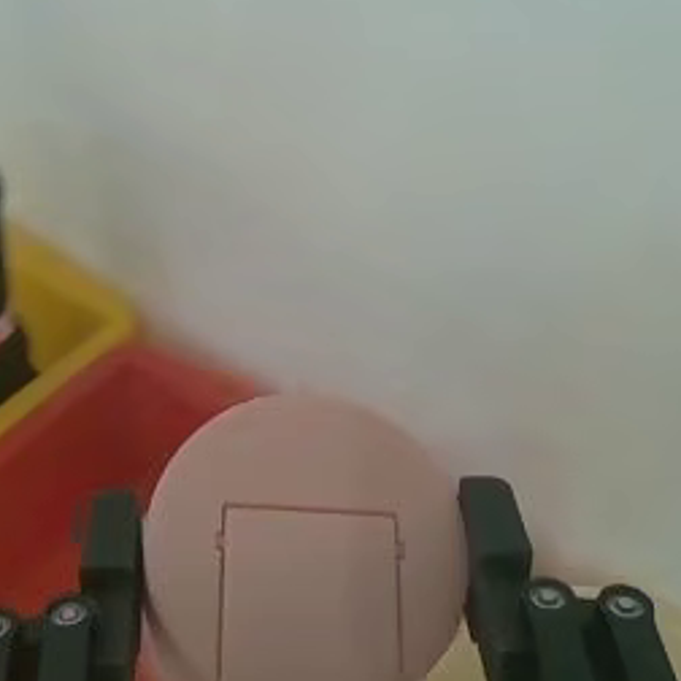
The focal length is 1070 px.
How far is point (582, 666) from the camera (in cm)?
14.4
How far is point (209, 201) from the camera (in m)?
0.404
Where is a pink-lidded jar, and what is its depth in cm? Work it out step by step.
Location: (298, 587)
Edges: (144, 568), (466, 568)
Size in pixels = 466 − 144 = 322 px
Physical size ≈ 4.9 cm
Distance from the camera = focal length × physical size / size in pixels = 1070 × 4.9 / 322 = 16.3 cm
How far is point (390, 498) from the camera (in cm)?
16.4
